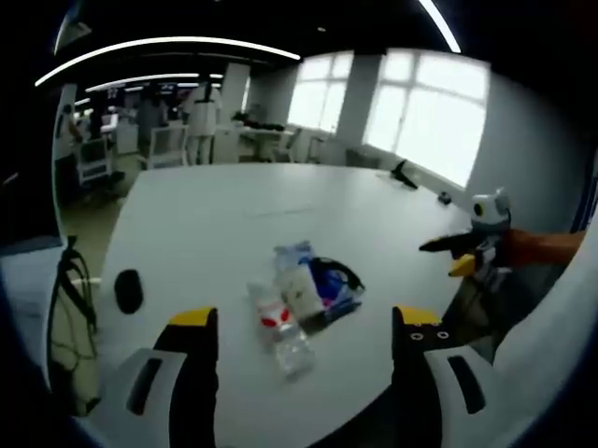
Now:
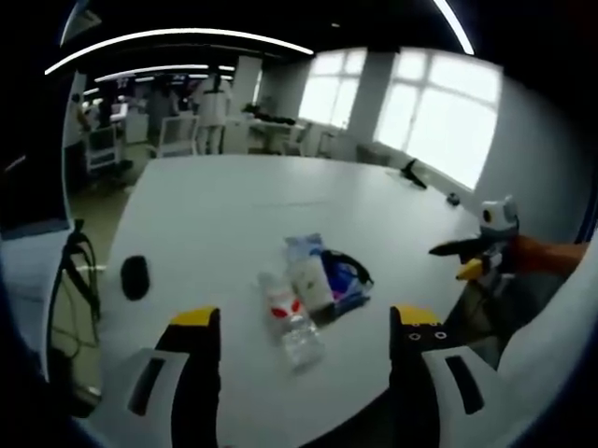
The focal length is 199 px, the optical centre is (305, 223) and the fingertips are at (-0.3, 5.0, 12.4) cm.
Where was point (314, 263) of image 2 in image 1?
[302, 272]
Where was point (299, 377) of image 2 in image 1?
[292, 385]
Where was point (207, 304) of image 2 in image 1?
[204, 305]
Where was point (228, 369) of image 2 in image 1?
[222, 377]
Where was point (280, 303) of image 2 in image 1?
[270, 313]
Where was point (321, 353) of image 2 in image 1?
[312, 361]
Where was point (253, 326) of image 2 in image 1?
[245, 335]
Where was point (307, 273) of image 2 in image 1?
[296, 283]
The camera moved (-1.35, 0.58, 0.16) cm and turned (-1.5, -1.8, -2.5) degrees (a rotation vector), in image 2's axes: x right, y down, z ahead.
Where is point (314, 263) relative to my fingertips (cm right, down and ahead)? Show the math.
Match in image 1: (302, 272)
Lens distortion: small
Without the rotation = (302, 272) rotated by (1.5, 1.8, 2.5) degrees = (306, 266)
Disparity in x = 306 - 314 = -8 px, too small to triangulate
Depth ~ 32.1 cm
Right of the camera ~ 1.5 cm
Down from the camera ~ 6.6 cm
Offset = (right, down, depth) - fingertips = (1.5, 6.6, 32.1) - (-0.3, 5.0, 12.4) = (1.8, 1.6, 19.7) cm
If I closed now, would that point be between the fingertips? no
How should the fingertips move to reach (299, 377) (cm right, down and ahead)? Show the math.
Match in image 1: (292, 385)
Lens distortion: too large to triangulate
Depth ~ 22.5 cm
Right of the camera ~ -0.9 cm
Down from the camera ~ 22.5 cm
Offset = (right, down, depth) - fingertips = (-0.9, 22.5, 22.5) - (-0.3, 5.0, 12.4) = (-0.6, 17.5, 10.1) cm
If I closed now, would that point be between the fingertips? no
